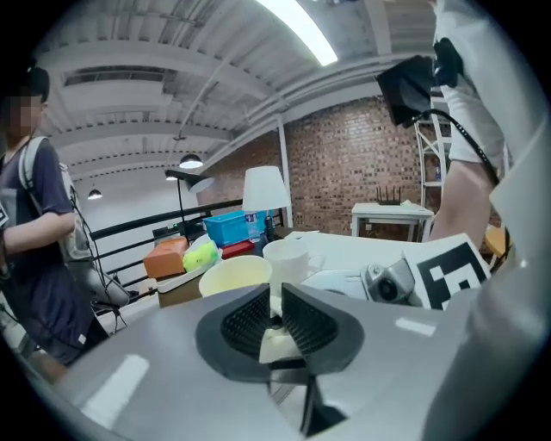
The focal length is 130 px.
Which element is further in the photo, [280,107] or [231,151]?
[231,151]

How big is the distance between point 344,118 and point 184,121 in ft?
8.866

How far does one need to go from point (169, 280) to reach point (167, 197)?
518.3 centimetres

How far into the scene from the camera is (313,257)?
1.501 feet

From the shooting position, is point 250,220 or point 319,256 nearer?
point 319,256

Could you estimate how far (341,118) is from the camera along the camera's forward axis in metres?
1.598

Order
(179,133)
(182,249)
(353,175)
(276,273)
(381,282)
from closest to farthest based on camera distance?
(381,282) < (276,273) < (182,249) < (353,175) < (179,133)

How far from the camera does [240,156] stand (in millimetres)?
3191

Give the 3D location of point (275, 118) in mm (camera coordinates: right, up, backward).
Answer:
(15, 1972, -2152)

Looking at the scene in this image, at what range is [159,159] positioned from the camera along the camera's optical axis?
124.38 inches

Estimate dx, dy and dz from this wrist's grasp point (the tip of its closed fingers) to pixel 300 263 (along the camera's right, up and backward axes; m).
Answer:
(0.032, -0.015, -0.086)

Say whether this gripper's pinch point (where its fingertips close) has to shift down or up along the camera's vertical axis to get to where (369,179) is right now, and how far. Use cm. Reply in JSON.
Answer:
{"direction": "up", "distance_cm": 63.8}

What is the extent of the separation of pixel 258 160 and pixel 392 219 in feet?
8.981

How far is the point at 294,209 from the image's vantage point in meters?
2.547

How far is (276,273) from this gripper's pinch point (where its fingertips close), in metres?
0.092

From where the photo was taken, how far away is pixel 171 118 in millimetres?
1899

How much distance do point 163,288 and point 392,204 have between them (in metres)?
2.024

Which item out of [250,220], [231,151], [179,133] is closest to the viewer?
[250,220]

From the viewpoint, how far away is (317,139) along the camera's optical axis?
193.6 cm

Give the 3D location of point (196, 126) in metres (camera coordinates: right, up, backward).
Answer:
(-1.908, 2.280, -2.473)

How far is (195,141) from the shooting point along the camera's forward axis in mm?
3260

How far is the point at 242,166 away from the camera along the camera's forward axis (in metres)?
3.227

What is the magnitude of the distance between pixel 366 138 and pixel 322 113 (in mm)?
846

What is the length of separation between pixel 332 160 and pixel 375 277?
2218 mm

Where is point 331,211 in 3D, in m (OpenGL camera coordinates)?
(0.946, 0.139, -2.097)

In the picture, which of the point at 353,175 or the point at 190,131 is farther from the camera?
the point at 190,131

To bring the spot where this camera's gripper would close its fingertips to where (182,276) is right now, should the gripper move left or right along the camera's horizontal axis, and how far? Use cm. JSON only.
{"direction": "left", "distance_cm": 32.6}
